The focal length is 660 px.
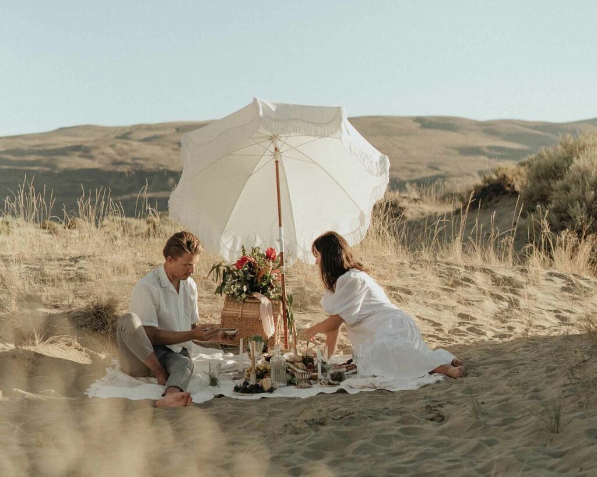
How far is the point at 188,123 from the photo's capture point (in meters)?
68.9

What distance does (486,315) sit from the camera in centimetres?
796

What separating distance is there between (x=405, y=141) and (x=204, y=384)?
178 feet

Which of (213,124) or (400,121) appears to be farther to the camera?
(400,121)

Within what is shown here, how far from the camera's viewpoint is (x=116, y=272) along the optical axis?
8.03 metres

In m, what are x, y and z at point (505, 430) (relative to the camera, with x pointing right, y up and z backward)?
(1.16, -1.08, -3.73)

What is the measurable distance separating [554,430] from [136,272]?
5.84 metres

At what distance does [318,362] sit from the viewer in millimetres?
5125

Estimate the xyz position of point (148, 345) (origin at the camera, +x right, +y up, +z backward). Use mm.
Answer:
(-1113, -791, -4926)

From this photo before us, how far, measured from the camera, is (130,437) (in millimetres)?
3871

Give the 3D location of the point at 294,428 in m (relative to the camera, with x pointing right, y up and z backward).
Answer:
(-0.02, -1.15, -4.01)

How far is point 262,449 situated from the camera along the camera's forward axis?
3648mm

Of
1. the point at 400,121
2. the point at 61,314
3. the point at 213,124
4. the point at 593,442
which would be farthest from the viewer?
the point at 400,121

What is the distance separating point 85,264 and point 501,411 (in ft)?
18.8

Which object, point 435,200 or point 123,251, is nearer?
point 123,251

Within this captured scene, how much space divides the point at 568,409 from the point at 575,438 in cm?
51

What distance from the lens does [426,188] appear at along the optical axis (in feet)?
62.1

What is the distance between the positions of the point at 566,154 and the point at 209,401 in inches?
507

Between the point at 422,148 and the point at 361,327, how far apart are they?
5110cm

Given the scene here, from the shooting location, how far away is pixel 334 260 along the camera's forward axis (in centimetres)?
540

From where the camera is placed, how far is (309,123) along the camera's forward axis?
194 inches

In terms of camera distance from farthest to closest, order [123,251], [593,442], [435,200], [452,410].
1. [435,200]
2. [123,251]
3. [452,410]
4. [593,442]

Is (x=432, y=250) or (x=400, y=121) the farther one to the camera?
(x=400, y=121)
